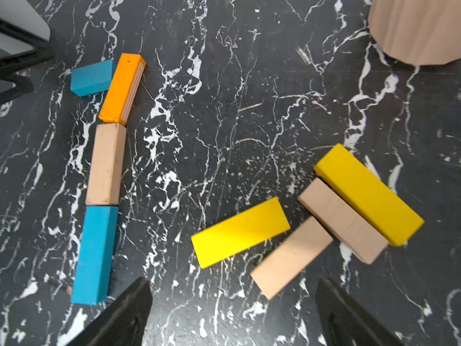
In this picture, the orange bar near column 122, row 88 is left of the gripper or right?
I'm going with left.
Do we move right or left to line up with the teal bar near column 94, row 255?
Left, no doubt.
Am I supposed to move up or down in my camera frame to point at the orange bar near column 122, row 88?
Should be up.
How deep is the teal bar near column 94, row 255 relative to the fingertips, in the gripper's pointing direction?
Roughly 8.0 cm ahead of the tips.
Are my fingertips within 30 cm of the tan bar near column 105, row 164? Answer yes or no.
yes
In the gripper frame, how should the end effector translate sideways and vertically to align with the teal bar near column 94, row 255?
The gripper should go 14.5 cm to the left and 6.9 cm down.
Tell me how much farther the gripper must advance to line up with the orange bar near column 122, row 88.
Approximately 19.5 cm.
